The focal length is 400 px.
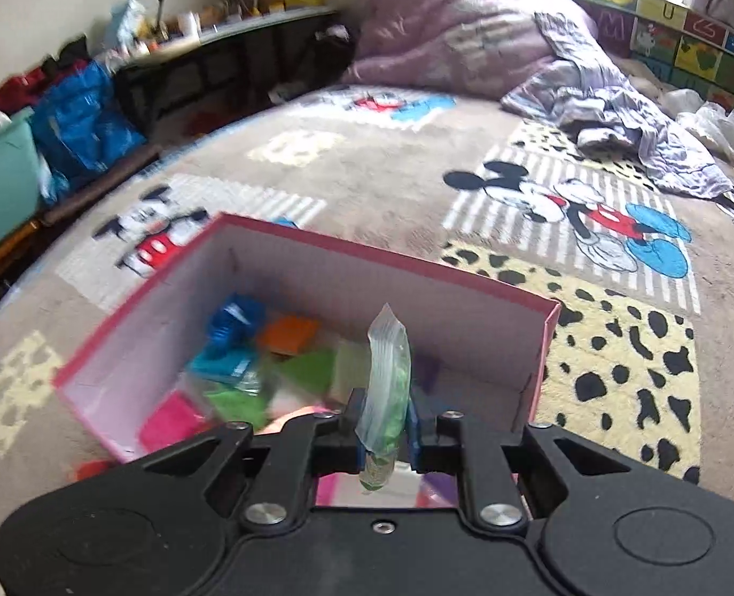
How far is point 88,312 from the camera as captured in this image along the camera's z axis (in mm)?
396

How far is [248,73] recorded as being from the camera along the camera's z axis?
70.33 inches

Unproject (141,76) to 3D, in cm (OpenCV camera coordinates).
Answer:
(-89.4, -87.0, 119.7)

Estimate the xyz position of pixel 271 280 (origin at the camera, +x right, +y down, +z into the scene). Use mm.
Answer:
(-84, -15, 342)

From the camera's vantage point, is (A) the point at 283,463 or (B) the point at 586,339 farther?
(B) the point at 586,339

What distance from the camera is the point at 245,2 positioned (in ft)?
4.63

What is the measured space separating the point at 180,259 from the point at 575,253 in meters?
0.42

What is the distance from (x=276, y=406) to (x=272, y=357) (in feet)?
0.15

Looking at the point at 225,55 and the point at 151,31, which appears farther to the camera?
the point at 225,55

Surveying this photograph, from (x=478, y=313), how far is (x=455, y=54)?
86.7 centimetres

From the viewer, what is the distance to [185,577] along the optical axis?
3.9cm

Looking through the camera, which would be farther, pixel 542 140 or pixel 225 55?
pixel 225 55

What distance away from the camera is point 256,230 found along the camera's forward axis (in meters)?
0.32

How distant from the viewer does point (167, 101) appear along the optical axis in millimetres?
1503

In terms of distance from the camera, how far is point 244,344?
0.31m

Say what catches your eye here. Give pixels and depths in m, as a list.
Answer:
- blue bag (83,122): 0.848 m
- Mickey Mouse carpet (596,218): 0.477 m
- open pink box (131,324): 0.263 m

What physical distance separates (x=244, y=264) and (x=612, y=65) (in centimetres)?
105.5

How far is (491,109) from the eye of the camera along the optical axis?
0.80 meters
